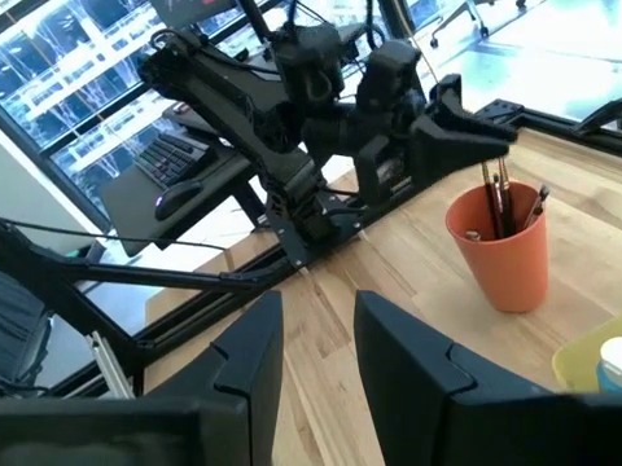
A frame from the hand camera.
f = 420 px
Q1. Please tell me whether the spot at <465, 48> or the spot at <305, 133> is farther from the camera.
A1. spot at <465, 48>

Q2. camera to the spot at <255, 91> distance pls
Answer in cm. Number only.
A2. 49.5

Q3. For this image, determine the depth of the spot at <617, 298>. Answer in cm. Number only.
A3. 41.5

Q4. What's the spatial distance between the spot at <465, 48> and the spot at <233, 232>? Answer in cm. Number only.
A4. 288.2

